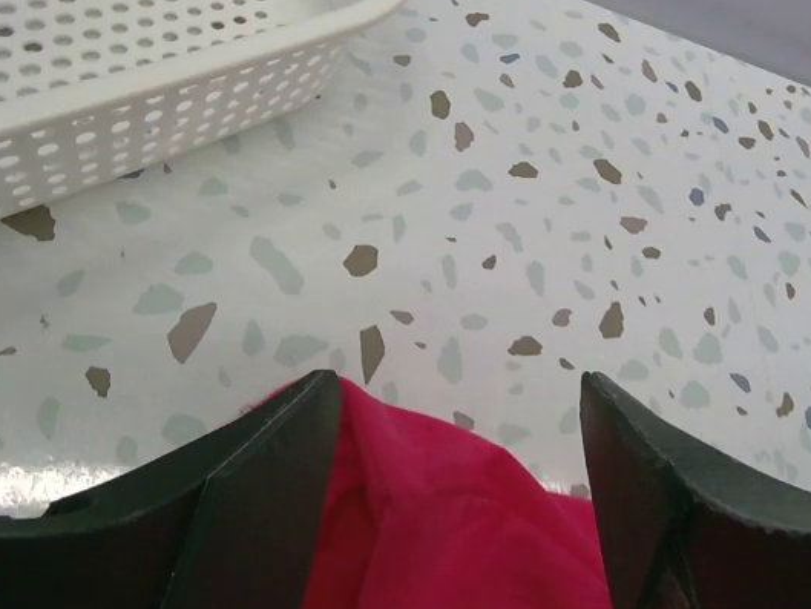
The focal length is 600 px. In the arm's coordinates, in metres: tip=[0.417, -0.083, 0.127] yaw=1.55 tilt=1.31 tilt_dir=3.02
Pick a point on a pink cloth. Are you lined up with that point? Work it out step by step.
Pink cloth: pixel (448, 551)
Spot straight below the gripper: (380, 446)
Error right in the picture ≈ 0.030 m
Error up in the picture ≈ -0.034 m
Picture right, in the arm's axes = (cos(yaw), sin(yaw)) = (cos(1.55), sin(1.55)) = (0.021, 1.000)
Picture up, in the arm's axes = (-sin(yaw), cos(yaw)) = (-1.000, 0.021)
Move = error right × picture right + error up × picture up = 0.030 × (0.021, 1.000) + (-0.034) × (-1.000, 0.021) = (0.035, 0.029) m
Target = tip + move = (0.417, -0.083) + (0.035, 0.029) = (0.452, -0.054) m
Distance to move = √(0.035² + 0.029²) = 0.045 m
Lined up (within 0.02 m)? 0.045 ≥ 0.02, so no
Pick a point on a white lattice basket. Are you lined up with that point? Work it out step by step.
White lattice basket: pixel (152, 36)
Spot straight below the gripper: (380, 446)
Error right in the picture ≈ -0.118 m
Error up in the picture ≈ 0.184 m
Picture right, in the arm's axes = (cos(yaw), sin(yaw)) = (cos(1.55), sin(1.55)) = (0.021, 1.000)
Picture up, in the arm's axes = (-sin(yaw), cos(yaw)) = (-1.000, 0.021)
Move = error right × picture right + error up × picture up = -0.118 × (0.021, 1.000) + 0.184 × (-1.000, 0.021) = (-0.186, -0.114) m
Target = tip + move = (0.417, -0.083) + (-0.186, -0.114) = (0.231, -0.197) m
Distance to move = √((-0.186)² + (-0.114)²) = 0.218 m
Lined up (within 0.02 m)? 0.218 ≥ 0.02, so no
